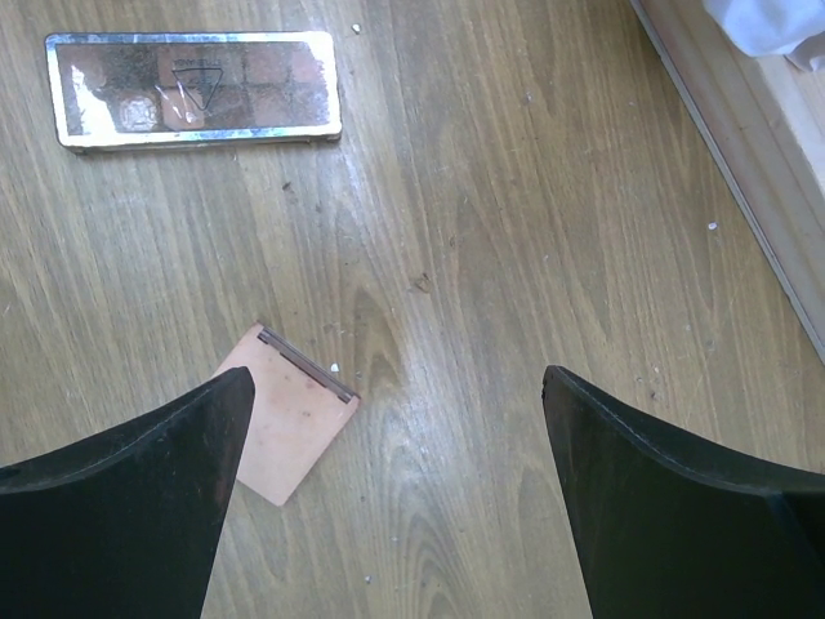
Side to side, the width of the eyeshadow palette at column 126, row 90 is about 5 cm.
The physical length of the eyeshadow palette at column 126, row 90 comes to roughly 13 cm.
